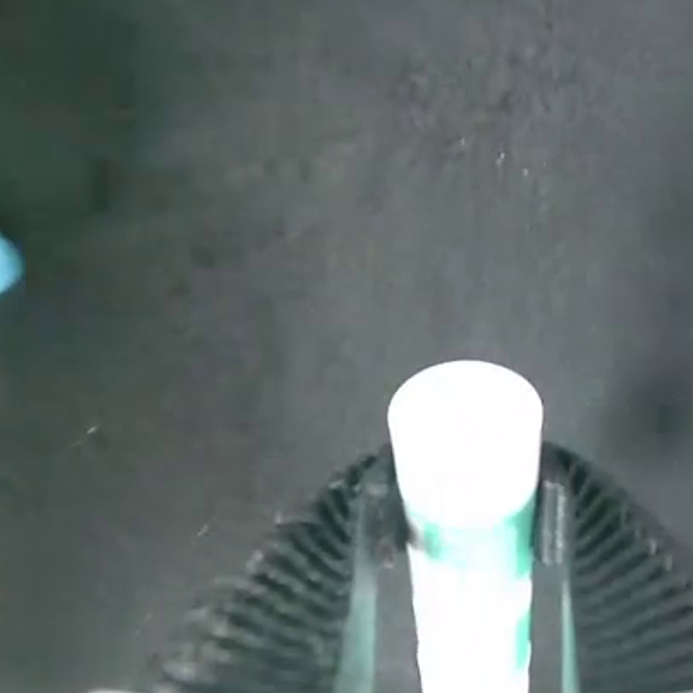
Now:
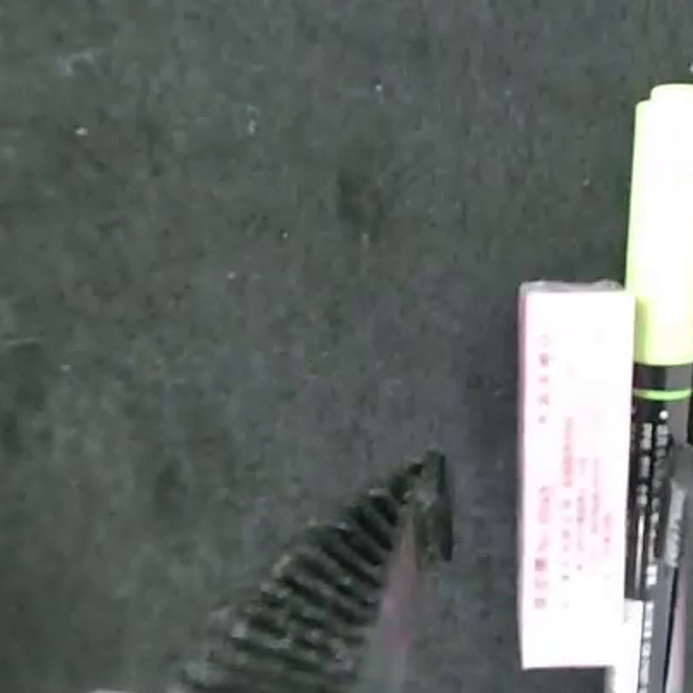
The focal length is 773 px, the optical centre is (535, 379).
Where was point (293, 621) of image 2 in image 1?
on the gripper
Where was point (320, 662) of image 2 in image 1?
on the gripper
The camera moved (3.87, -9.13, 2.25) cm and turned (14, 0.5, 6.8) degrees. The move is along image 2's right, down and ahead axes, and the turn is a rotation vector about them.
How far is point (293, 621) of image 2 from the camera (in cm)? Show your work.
Match in image 1: it moves with the camera, so can't triangulate
Depth by eye ≈ 9.2 cm
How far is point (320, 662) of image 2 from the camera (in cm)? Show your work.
Match in image 1: it moves with the camera, so can't triangulate
Depth by eye ≈ 8.8 cm
